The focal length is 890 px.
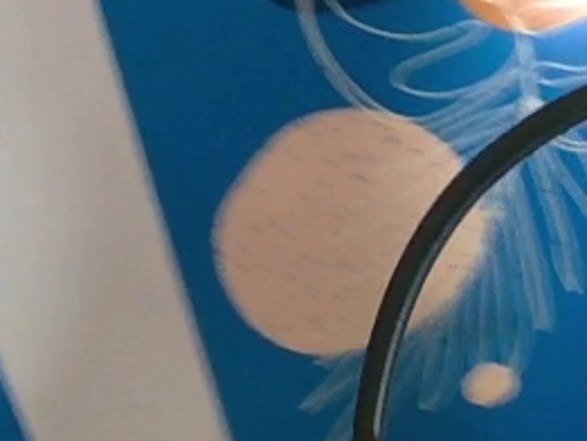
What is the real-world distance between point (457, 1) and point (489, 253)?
16.9 cm

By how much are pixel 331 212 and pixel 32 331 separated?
20.2 centimetres

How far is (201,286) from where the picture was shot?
566 mm

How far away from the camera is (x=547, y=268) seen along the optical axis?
0.588 m

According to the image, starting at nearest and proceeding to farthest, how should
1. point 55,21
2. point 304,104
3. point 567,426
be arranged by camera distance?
point 55,21
point 304,104
point 567,426

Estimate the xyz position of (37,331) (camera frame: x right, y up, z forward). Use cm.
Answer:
(-16.0, -6.9, 56.7)

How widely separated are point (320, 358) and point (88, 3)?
10.68 inches

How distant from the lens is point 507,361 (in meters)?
0.615

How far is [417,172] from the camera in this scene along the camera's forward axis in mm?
548

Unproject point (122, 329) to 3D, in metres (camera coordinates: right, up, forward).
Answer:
(-0.108, -0.069, 0.573)

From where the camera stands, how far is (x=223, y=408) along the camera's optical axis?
606 millimetres

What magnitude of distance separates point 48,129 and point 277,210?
0.142 m

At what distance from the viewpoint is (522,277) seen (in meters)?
0.588

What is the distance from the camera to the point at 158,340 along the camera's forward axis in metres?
0.579

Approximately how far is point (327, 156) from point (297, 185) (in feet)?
0.084

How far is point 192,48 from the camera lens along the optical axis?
503 mm

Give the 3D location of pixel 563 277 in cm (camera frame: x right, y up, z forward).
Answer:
(18.4, -3.9, 59.1)

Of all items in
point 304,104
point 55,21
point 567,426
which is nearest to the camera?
point 55,21

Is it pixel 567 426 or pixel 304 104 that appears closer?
pixel 304 104

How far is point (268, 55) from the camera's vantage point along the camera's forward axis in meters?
0.509

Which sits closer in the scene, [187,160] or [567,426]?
[187,160]

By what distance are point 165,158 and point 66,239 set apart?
7.9 cm

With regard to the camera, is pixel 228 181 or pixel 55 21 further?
pixel 228 181
